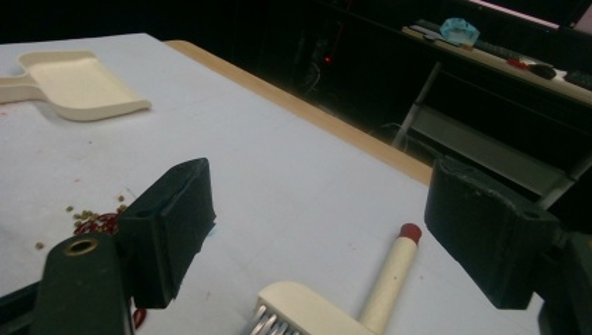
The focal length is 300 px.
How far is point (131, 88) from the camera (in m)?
0.444
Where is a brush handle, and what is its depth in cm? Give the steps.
Pixel: (377, 311)
Edges: (380, 272), (403, 282)
Size in pixels = √((403 − 380)² + (282 − 272)²) = 25 px
True size ≈ 2.1 cm
Distance = focal length × true size / size in pixels = 300 × 2.1 / 25 = 25.2 cm
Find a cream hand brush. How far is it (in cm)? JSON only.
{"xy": [295, 311], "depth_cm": 22.0}
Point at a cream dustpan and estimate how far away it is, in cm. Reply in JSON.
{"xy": [66, 80], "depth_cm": 41.7}
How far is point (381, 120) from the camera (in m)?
1.825
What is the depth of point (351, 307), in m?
0.254
